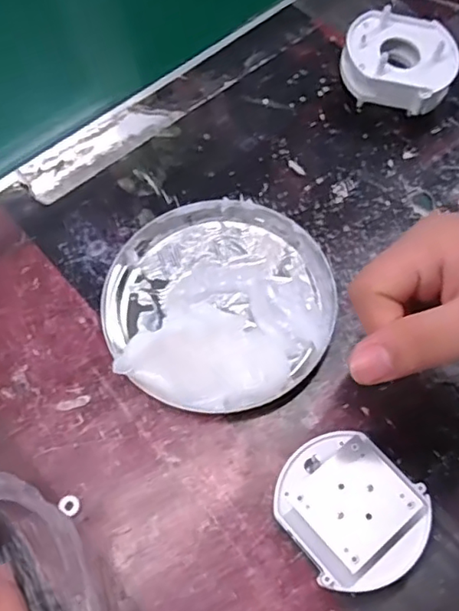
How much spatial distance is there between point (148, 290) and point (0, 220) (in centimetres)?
10.8

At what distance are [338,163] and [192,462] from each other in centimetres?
21.1

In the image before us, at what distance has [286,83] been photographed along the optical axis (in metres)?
0.408

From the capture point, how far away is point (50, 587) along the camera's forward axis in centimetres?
27.3

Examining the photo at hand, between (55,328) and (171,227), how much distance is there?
0.091 metres

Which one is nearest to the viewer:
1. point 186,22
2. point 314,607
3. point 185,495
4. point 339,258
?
point 314,607

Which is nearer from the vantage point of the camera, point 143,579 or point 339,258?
point 143,579

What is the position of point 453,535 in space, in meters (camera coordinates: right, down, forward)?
(0.111, 0.114, 0.270)

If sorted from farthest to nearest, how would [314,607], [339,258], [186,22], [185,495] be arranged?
[186,22]
[339,258]
[185,495]
[314,607]

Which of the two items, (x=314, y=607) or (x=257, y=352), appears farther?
(x=257, y=352)

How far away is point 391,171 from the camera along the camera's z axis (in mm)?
371

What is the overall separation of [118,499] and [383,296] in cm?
17.2

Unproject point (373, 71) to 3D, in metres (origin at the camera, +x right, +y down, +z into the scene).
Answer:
(0.088, -0.141, 0.360)

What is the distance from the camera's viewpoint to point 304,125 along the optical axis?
39.2 cm

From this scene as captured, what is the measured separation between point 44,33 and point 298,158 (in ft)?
2.117

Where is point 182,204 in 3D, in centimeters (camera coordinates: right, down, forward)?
(-2.9, -6.3, 37.0)

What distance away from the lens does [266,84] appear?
1.343 ft

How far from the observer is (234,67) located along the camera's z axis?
41.8 centimetres

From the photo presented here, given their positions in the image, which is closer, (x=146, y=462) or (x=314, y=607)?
(x=314, y=607)

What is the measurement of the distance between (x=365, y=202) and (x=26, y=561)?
279mm

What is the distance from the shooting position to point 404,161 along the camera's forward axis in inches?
14.67

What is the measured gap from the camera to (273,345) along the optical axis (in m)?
0.314

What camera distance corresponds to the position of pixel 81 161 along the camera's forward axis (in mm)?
389
